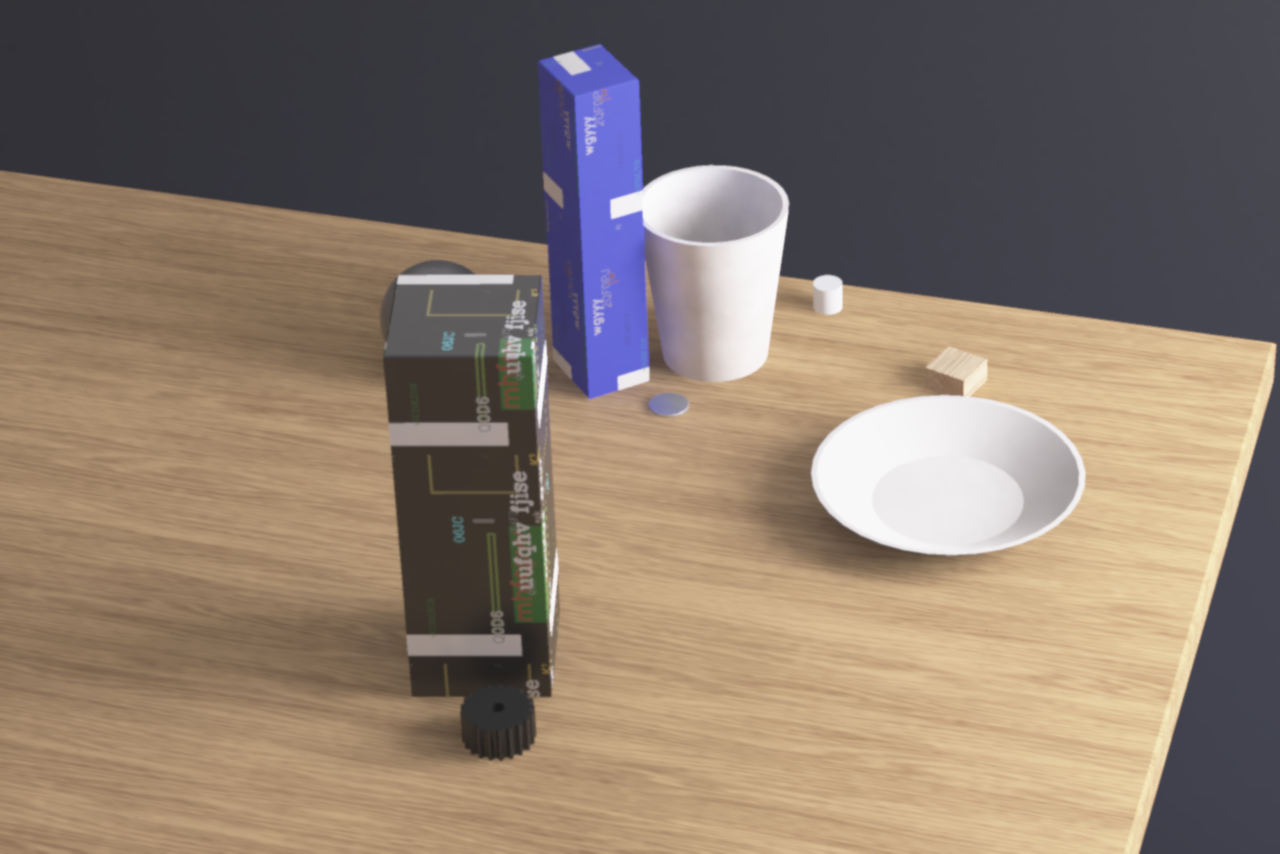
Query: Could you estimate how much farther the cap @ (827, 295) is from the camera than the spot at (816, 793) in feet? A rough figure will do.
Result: 1 foot
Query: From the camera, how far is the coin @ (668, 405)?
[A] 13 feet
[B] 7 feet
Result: [B] 7 feet
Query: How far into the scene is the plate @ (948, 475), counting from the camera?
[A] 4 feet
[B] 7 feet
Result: [B] 7 feet
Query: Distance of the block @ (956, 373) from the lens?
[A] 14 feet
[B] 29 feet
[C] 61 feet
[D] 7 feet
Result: [D] 7 feet
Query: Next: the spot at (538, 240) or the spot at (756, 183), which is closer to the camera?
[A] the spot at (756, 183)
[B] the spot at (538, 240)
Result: [A] the spot at (756, 183)
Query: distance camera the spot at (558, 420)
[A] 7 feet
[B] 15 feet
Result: [A] 7 feet
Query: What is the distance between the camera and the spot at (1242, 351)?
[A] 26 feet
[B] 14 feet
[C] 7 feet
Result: [C] 7 feet
